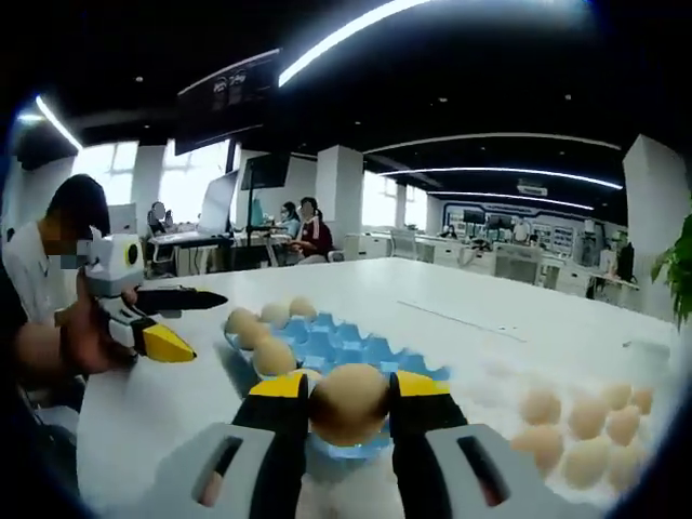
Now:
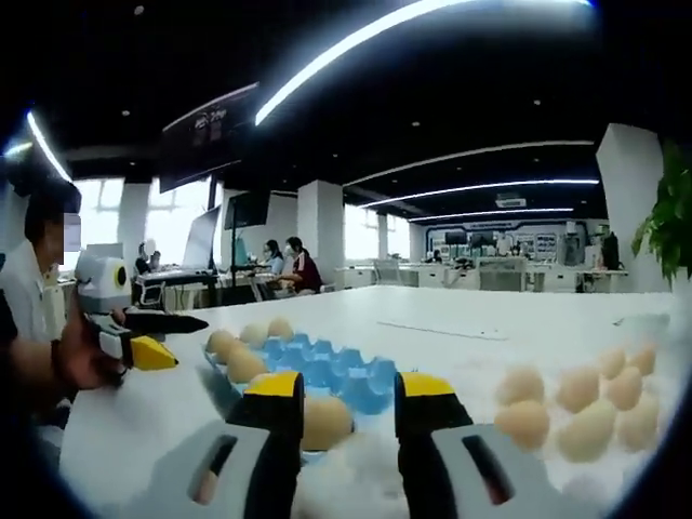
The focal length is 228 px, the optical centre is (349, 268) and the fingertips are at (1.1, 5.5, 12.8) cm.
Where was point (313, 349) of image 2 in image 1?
[337, 332]
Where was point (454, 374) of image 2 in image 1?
[469, 370]
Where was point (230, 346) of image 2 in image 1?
[255, 331]
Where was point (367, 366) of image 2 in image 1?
[395, 358]
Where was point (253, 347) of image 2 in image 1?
[275, 328]
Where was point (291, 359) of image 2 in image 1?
[316, 342]
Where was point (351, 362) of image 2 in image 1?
[380, 352]
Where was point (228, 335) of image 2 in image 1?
[248, 314]
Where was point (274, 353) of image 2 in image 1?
[298, 334]
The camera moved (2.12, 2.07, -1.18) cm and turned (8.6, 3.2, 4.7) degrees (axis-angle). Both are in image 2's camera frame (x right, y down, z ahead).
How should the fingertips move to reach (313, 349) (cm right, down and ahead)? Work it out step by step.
In image 1: (337, 332)
Lens distortion: too large to triangulate
Depth by eye: about 28.5 cm
Right of the camera: about -4.8 cm
Down from the camera: about 10.8 cm
From the fingertips = (right, down, depth) - fingertips = (-4.8, 10.8, 28.5) - (1.1, 5.5, 12.8) = (-5.9, 5.3, 15.7) cm
Would the fingertips close on that exact spot? no
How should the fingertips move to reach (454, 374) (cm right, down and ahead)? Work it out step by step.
In image 1: (469, 370)
Lens distortion: too large to triangulate
Depth by eye: about 17.9 cm
Right of the camera: about 9.7 cm
Down from the camera: about 9.9 cm
From the fingertips = (right, down, depth) - fingertips = (9.7, 9.9, 17.9) - (1.1, 5.5, 12.8) = (8.6, 4.4, 5.1) cm
Would the fingertips close on that exact spot? no
